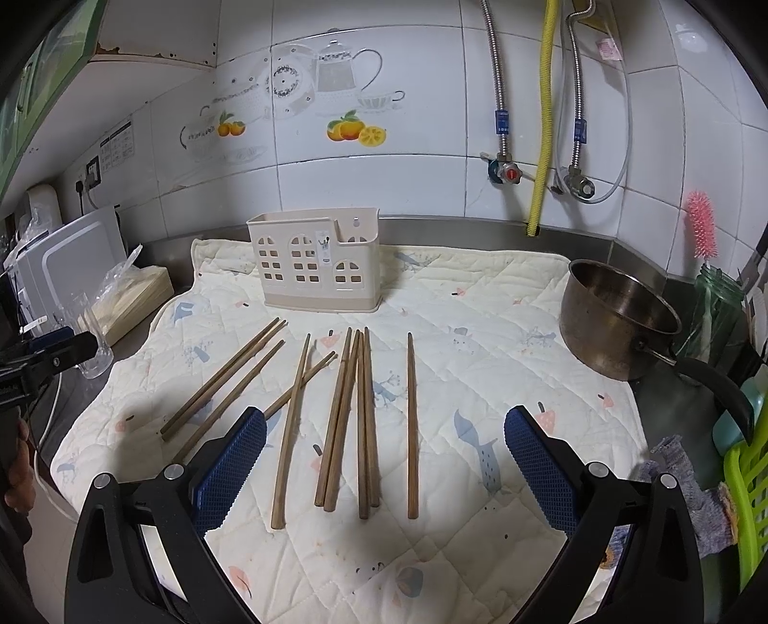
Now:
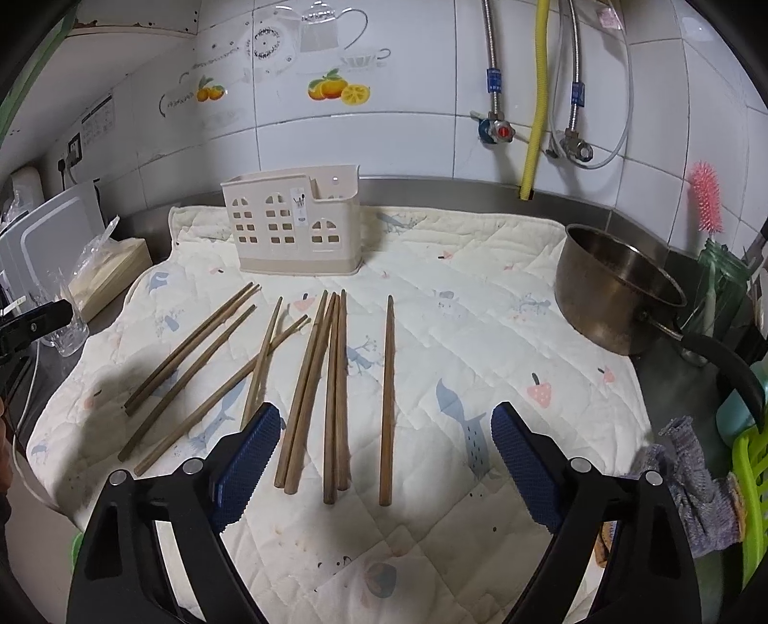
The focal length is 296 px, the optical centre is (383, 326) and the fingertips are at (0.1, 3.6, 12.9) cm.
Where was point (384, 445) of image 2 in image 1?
[410, 468]
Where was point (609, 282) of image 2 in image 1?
[608, 316]
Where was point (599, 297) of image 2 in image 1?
[600, 329]
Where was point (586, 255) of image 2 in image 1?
[587, 293]
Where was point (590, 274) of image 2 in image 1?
[591, 310]
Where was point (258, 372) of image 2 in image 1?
[293, 405]
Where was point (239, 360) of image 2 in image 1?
[273, 392]
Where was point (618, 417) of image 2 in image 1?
[616, 439]
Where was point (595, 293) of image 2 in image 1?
[596, 326]
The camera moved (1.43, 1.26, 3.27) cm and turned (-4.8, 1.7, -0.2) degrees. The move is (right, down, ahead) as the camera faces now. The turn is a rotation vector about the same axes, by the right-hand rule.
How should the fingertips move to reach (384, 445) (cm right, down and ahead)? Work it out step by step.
Same point in image 1: (410, 468)
Lens distortion: too large to triangulate
Depth ≈ 19.5 cm
Right of the camera ≈ 0.1 cm
Down from the camera ≈ 8.3 cm
Offset = (right, down, depth) - fingertips = (0.1, 8.3, 19.5) - (0.1, 3.6, 12.9) = (0.0, 4.7, 6.6) cm
Between the fingers? no
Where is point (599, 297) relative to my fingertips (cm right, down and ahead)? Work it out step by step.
Same point in image 1: (600, 329)
Lens distortion: too large to triangulate
Depth ≈ 24.7 cm
Right of the camera ≈ 22.5 cm
Down from the camera ≈ -3.0 cm
Offset = (right, down, depth) - fingertips = (22.5, -3.0, 24.7) - (0.1, 3.6, 12.9) = (22.4, -6.6, 11.8) cm
Between the fingers? no
